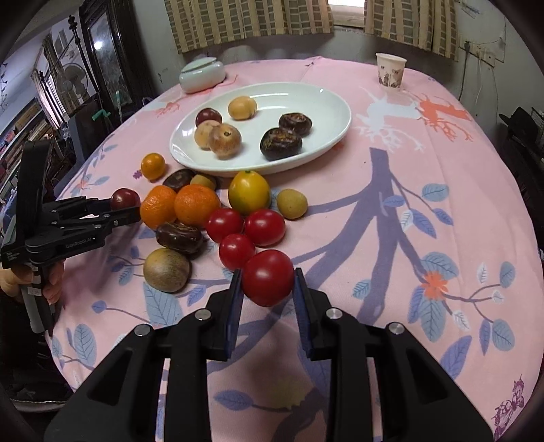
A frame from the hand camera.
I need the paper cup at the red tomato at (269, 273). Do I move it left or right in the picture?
Left
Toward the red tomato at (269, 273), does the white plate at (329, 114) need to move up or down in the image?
Down
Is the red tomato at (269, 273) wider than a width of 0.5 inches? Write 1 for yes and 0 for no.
1
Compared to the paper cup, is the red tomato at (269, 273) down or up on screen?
Down
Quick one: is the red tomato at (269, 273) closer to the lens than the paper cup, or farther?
Closer
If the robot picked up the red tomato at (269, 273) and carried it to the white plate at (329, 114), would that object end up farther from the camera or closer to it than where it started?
Farther
